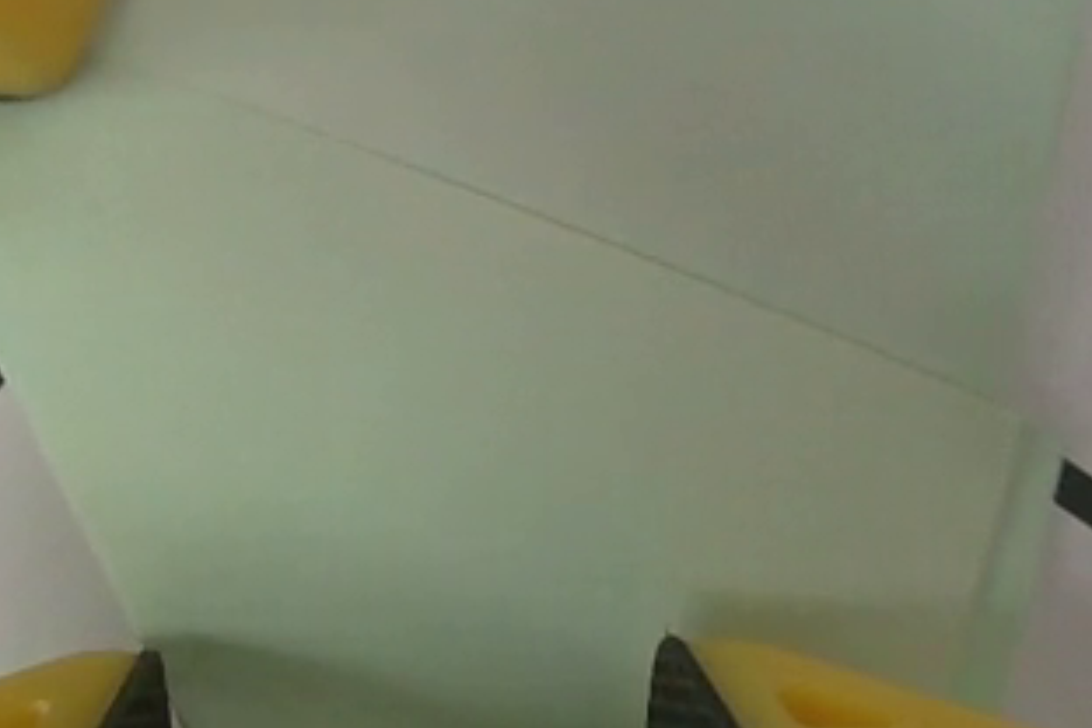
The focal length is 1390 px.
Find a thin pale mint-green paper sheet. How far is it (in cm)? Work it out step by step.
Pixel: (498, 281)
Edges: (64, 95), (1031, 232)
Apparent size = √((1031 − 64)² + (232 − 95)²) = 977 px
True size ≈ 9.0 cm
Distance from the camera = focal length × true size / apparent size = 1390 × 9.0 / 977 = 12.8 cm
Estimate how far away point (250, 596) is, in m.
0.11
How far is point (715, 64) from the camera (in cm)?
13.1
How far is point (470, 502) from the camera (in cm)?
11.7
